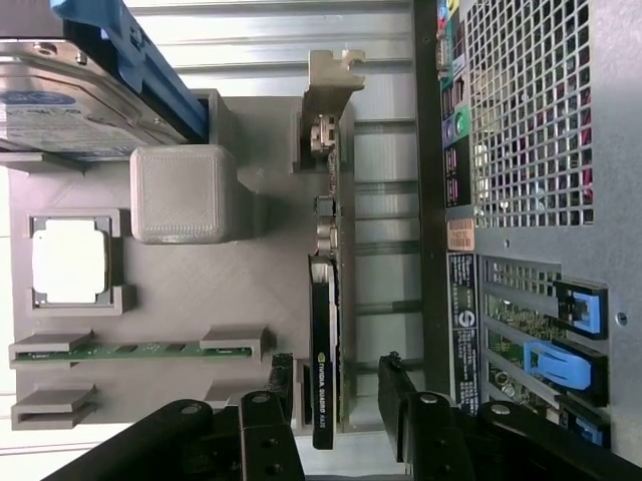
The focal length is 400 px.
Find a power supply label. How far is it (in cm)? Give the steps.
Location: (462, 273)
Opposite edges: (450, 334), (478, 333)
Apparent size = sqrt((478 - 450)**2 + (334 - 333)**2) = 28 px
True size ~ 1.8 cm
Distance = focal length * true size / apparent size = 400 * 1.8 / 28 = 25.7 cm
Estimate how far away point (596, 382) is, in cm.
11.9
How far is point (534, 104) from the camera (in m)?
0.149
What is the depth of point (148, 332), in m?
0.253
